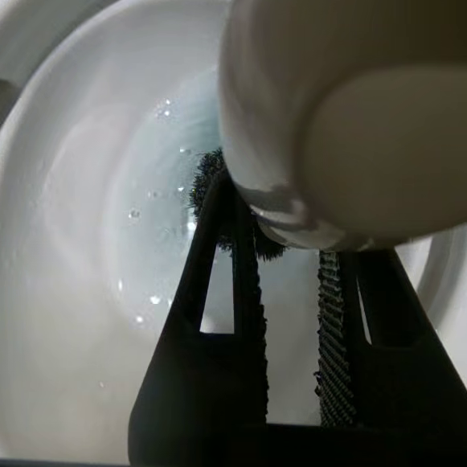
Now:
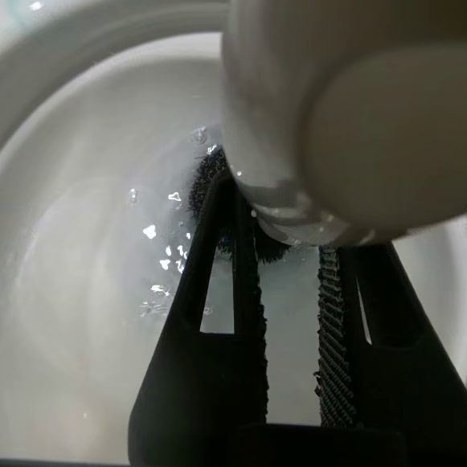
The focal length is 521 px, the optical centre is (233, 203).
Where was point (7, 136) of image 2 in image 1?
[47, 53]
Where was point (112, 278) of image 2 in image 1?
[125, 198]
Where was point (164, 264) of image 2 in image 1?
[171, 191]
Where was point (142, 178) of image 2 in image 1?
[158, 108]
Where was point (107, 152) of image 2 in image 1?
[129, 81]
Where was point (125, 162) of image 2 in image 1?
[144, 93]
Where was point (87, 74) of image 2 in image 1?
[118, 5]
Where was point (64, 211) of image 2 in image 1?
[88, 132]
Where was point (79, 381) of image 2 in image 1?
[90, 285]
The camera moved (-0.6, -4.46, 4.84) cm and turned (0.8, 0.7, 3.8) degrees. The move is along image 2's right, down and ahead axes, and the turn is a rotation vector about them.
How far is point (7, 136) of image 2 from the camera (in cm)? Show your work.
Same point in image 1: (47, 53)
Lens distortion: small
Without the rotation = (47, 53) rotated by (-0.8, -0.7, -3.8) degrees = (31, 73)
Shift in y = 73 - 136 = -63 px
Pixels from centre = 73 - 203 = -130 px
Depth = (focal length * move down - pixels from centre * move ahead) / shift = (521 * (-4.46) - (-130) * 4.84) / (-63) = (-2323.66 - (-629.2)) / (-63) = -1694.46 / (-63) = 26.9 cm
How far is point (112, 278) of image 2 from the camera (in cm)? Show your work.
Same point in image 1: (125, 198)
Lens distortion: small
Without the rotation = (125, 198) rotated by (-0.8, -0.7, -3.8) degrees = (118, 213)
Shift in y = 213 - 278 = -65 px
Pixels from centre = 213 - 203 = 10 px
Depth = (focal length * move down - pixels from centre * move ahead) / shift = (521 * (-4.46) - 10 * 4.84) / (-65) = (-2323.66 - 48.4) / (-65) = -2372.06 / (-65) = 36.5 cm
